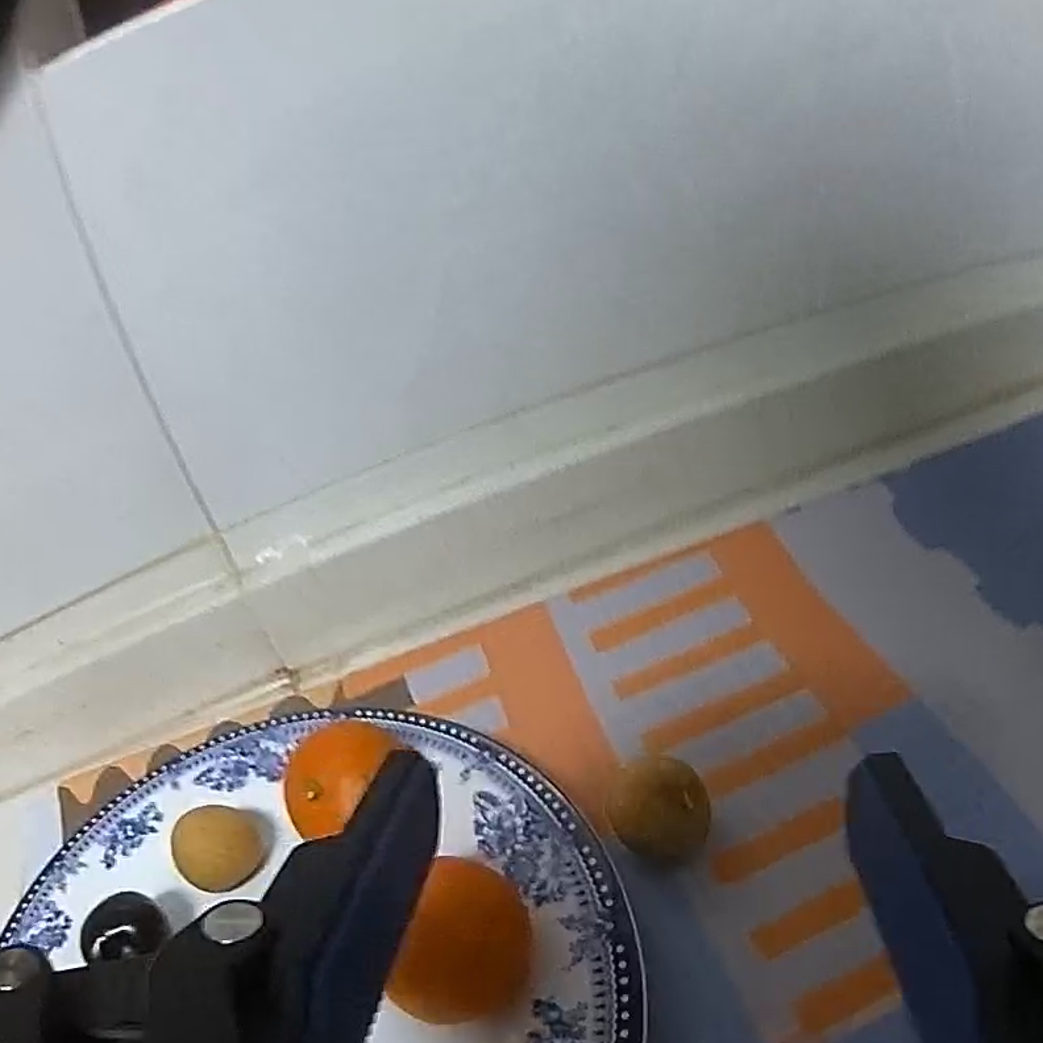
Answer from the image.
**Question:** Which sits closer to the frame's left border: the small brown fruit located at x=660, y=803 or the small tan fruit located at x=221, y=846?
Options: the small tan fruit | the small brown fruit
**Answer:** the small tan fruit

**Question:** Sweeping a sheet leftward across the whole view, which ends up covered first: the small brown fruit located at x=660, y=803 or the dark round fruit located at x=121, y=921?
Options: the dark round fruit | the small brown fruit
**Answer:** the small brown fruit

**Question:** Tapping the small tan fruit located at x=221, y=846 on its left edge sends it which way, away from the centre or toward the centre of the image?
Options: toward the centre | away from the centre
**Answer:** toward the centre

